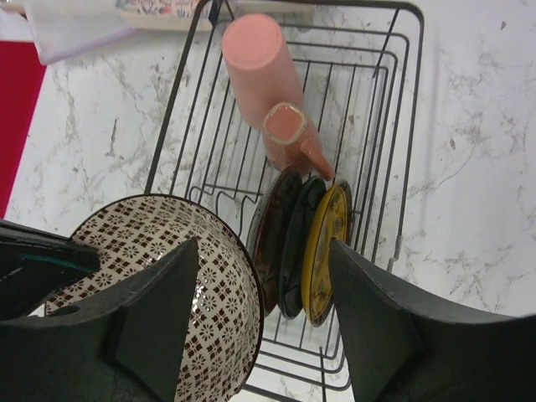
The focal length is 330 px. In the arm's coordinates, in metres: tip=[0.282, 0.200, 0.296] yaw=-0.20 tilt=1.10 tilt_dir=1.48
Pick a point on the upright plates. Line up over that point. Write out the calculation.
Upright plates: at (310, 243)
Spot straight below the gripper: (298, 261)
Offset right in the image ≈ 0.012 m
Offset up in the image ≈ 0.015 m
Image right, in the arm's axes = (cos(yaw), sin(yaw)) = (cos(-0.20), sin(-0.20)) = (0.980, -0.199)
Image up, in the arm's axes = (-sin(yaw), cos(yaw)) = (0.199, 0.980)
Move = offset right · image right + offset up · image up = 0.012 · (0.980, -0.199) + 0.015 · (0.199, 0.980) = (0.015, 0.012) m
New position = tip + move = (0.282, 0.200) + (0.015, 0.012) = (0.297, 0.212) m
Distance to move = √(0.015² + 0.012²) = 0.019 m
Lined up before the move (within 0.02 m)? 0.019 < 0.02, so yes
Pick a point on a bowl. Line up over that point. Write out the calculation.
Bowl: at (218, 285)
Spot straight below the gripper: (298, 261)
Offset right in the image ≈ -0.037 m
Offset up in the image ≈ -0.018 m
Image right, in the arm's axes = (cos(yaw), sin(yaw)) = (cos(-0.20), sin(-0.20)) = (0.980, -0.199)
Image up, in the arm's axes = (-sin(yaw), cos(yaw)) = (0.199, 0.980)
Move = offset right · image right + offset up · image up = -0.037 · (0.980, -0.199) + (-0.018) · (0.199, 0.980) = (-0.040, -0.010) m
New position = tip + move = (0.282, 0.200) + (-0.040, -0.010) = (0.242, 0.190) m
Distance to move = √((-0.040)² + (-0.010)²) = 0.041 m
Lined up before the move (within 0.02 m)? 0.041 ≥ 0.02, so no
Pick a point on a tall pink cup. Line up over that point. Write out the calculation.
Tall pink cup: at (255, 59)
Spot straight below the gripper: (298, 261)
Offset right in the image ≈ -0.031 m
Offset up in the image ≈ 0.188 m
Image right, in the arm's axes = (cos(yaw), sin(yaw)) = (cos(-0.20), sin(-0.20)) = (0.980, -0.199)
Image up, in the arm's axes = (-sin(yaw), cos(yaw)) = (0.199, 0.980)
Move = offset right · image right + offset up · image up = -0.031 · (0.980, -0.199) + 0.188 · (0.199, 0.980) = (0.007, 0.190) m
New position = tip + move = (0.282, 0.200) + (0.007, 0.190) = (0.289, 0.390) m
Distance to move = √(0.007² + 0.190²) = 0.190 m
Lined up before the move (within 0.02 m)? 0.190 ≥ 0.02, so no
